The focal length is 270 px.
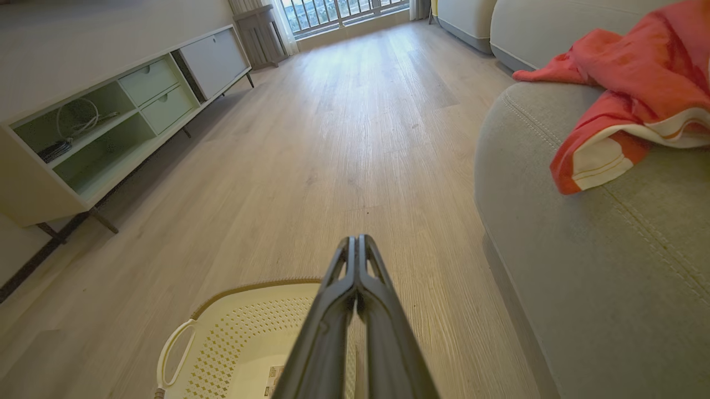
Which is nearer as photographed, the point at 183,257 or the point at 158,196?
the point at 183,257

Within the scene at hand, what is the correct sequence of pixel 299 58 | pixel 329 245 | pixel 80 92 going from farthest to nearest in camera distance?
pixel 299 58 → pixel 80 92 → pixel 329 245

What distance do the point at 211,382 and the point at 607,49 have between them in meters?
0.746

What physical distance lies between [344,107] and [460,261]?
4.044 feet

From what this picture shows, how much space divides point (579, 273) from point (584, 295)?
0.020 metres

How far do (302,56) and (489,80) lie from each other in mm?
2613

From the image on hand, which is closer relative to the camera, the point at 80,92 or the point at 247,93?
the point at 80,92

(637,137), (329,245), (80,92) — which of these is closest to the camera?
(637,137)

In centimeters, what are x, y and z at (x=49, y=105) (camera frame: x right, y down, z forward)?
(-109.6, -34.5, 93.3)

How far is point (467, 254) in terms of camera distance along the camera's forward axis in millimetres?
634

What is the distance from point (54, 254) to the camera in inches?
46.46

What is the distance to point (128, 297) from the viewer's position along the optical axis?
829 millimetres

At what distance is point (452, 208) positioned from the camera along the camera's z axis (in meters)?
0.757

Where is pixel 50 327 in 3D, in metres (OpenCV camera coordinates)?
(-0.962, 0.400, 0.822)

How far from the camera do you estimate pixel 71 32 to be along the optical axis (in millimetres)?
1378

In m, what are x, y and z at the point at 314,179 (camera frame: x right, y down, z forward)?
(-0.154, -0.083, 1.068)

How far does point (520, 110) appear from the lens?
386 mm

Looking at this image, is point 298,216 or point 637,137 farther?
point 298,216

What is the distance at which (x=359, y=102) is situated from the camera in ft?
5.241

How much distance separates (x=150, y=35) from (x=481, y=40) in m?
2.238

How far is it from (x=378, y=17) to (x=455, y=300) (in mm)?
3792

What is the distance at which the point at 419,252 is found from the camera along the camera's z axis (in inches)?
26.51

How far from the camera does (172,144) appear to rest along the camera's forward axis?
191.9 cm
